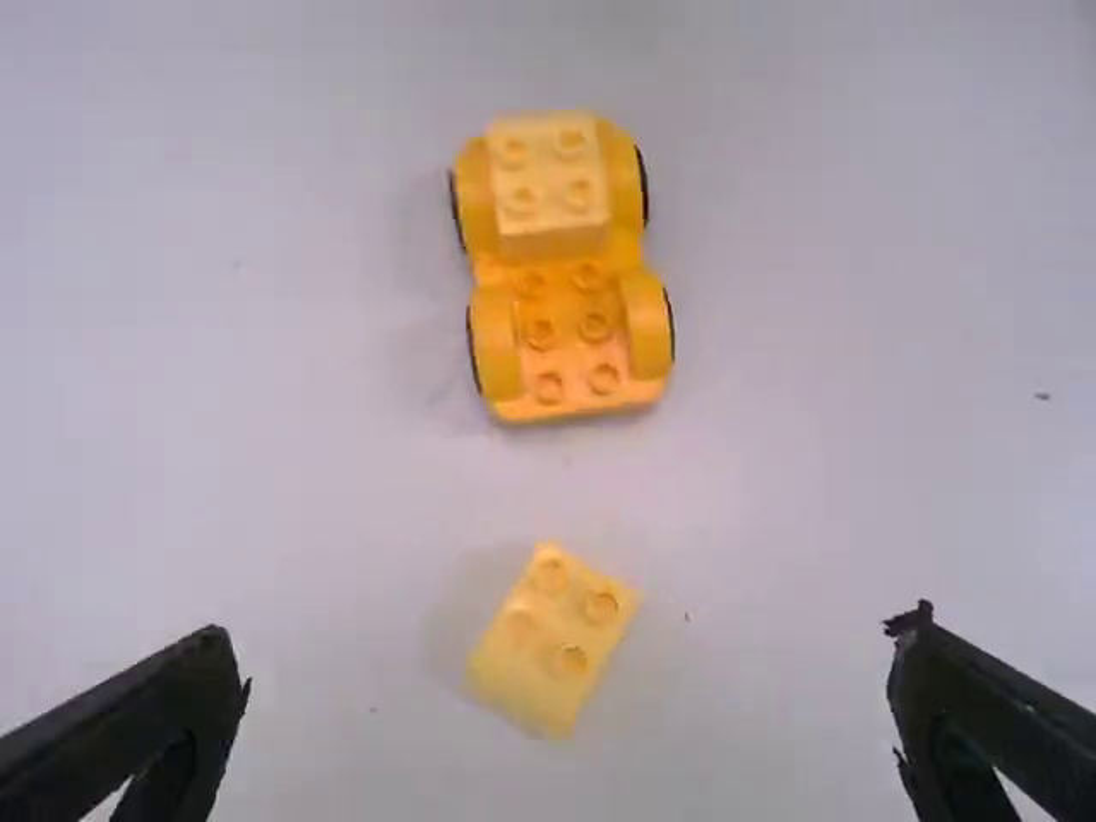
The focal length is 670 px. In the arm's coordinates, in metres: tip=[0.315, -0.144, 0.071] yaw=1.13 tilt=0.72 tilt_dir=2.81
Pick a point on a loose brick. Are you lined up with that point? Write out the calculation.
Loose brick: pixel (552, 641)
Where the gripper would land, going straight down: (597, 629)
Error right in the image ≈ -0.013 m
Error up in the image ≈ -0.003 m
Image right, in the arm's axes = (cos(yaw), sin(yaw)) = (cos(1.13), sin(1.13)) = (0.427, 0.904)
Image up, in the arm's axes = (-sin(yaw), cos(yaw)) = (-0.904, 0.427)
Move = error right × image right + error up × image up = -0.013 × (0.427, 0.904) + (-0.003) × (-0.904, 0.427) = (-0.003, -0.013) m
Goal = tip + move = (0.315, -0.144) + (-0.003, -0.013) = (0.312, -0.157) m
Distance to move = √((-0.003)² + (-0.013)²) = 0.013 m
Lined up (within 0.02 m)? 0.013 < 0.02, so yes
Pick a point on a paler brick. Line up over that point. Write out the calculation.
Paler brick: pixel (548, 180)
Where the gripper would land, going straight down: (597, 629)
Error right in the image ≈ -0.011 m
Error up in the image ≈ 0.123 m
Image right, in the arm's axes = (cos(yaw), sin(yaw)) = (cos(1.13), sin(1.13)) = (0.427, 0.904)
Image up, in the arm's axes = (-sin(yaw), cos(yaw)) = (-0.904, 0.427)
Move = error right × image right + error up × image up = -0.011 × (0.427, 0.904) + 0.123 × (-0.904, 0.427) = (-0.116, 0.043) m
Goal = tip + move = (0.315, -0.144) + (-0.116, 0.043) = (0.199, -0.101) m
Distance to move = √((-0.116)² + 0.043²) = 0.124 m
Lined up before moving (within 0.02 m)? 0.124 ≥ 0.02, so no
